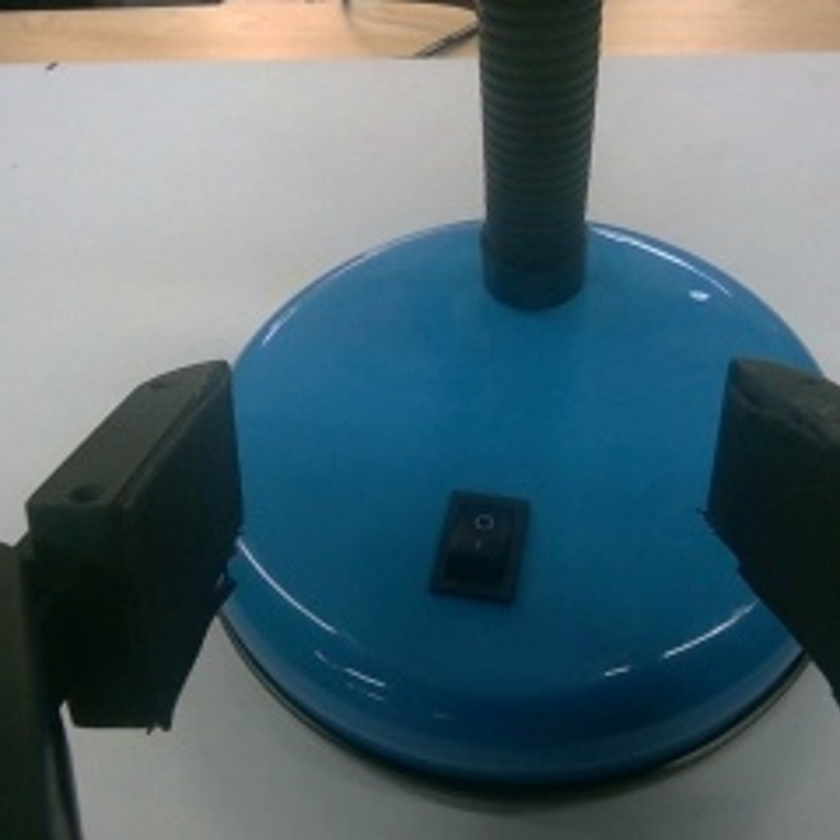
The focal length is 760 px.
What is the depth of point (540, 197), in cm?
16.1
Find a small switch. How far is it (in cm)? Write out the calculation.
Pixel: (477, 565)
Endpoints: (471, 598), (488, 497)
Size in the image = √((488 - 471)² + (598 - 497)²) = 102 px
Actual size ≈ 2.0 cm
Depth = focal length × actual size / size in the image = 760 × 2.0 / 102 = 14.9 cm
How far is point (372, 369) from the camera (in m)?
0.173
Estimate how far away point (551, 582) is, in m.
0.137
